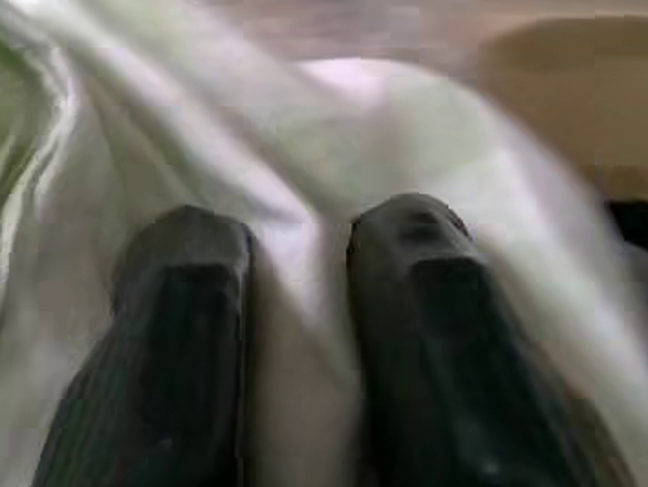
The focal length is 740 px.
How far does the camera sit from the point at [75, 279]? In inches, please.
Close to 3.4 inches.
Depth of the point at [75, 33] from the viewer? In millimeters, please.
The camera is 100 millimeters from the point at [75, 33].
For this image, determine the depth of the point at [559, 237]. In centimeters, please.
11.0 centimeters from the camera.
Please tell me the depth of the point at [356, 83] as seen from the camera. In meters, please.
The camera is 0.117 meters from the point at [356, 83].
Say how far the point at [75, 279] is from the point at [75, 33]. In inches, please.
1.4 inches
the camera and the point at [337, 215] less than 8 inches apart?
yep
